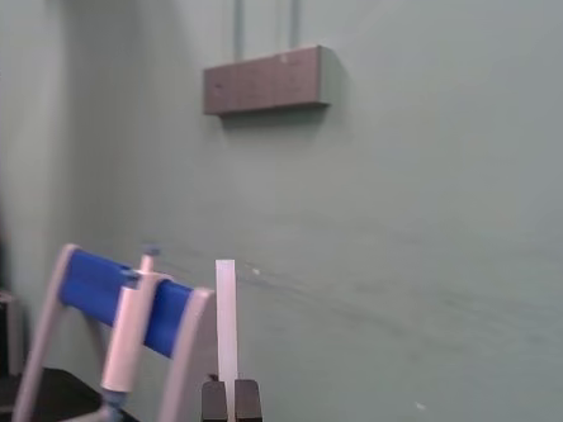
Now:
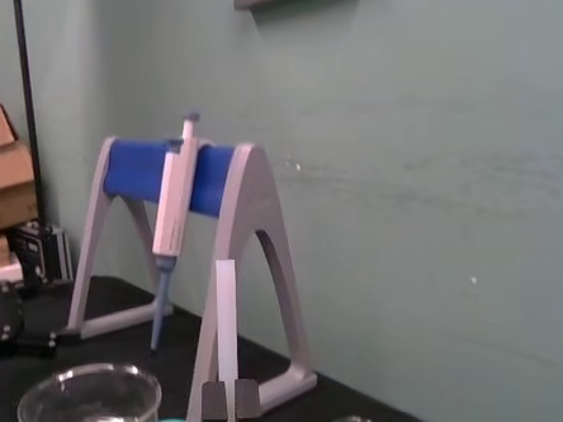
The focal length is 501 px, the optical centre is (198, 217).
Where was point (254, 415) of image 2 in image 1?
on the gripper
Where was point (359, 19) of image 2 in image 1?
[320, 142]
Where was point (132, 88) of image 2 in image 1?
[99, 168]
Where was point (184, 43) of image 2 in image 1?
[153, 135]
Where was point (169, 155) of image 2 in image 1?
[126, 290]
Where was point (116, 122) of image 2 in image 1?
[79, 198]
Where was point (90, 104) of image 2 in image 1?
[55, 177]
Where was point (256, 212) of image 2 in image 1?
[209, 357]
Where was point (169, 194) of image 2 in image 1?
[123, 330]
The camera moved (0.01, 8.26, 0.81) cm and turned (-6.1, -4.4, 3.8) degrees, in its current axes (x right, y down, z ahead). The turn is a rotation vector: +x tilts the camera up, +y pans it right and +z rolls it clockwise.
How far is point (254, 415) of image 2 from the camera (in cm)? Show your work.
In image 1: it moves with the camera, so can't triangulate
Estimated depth ~ 15.4 cm
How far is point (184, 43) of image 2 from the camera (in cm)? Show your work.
In image 1: (153, 135)
Lens distortion: small
Corrected for the turn = (153, 135) rotated by (6.1, 4.4, -3.8) degrees = (184, 82)
Disparity in y = 82 - 43 = 39 px
Pixels from centre = 82 - 217 = -135 px
Depth = (focal length * move down - pixels from centre * move ahead) / disparity = (501 * 8.26 - (-135) * 0.81) / 39 = (4138.26 - (-109.35)) / 39 = 4247.61 / 39 = 108.9 cm
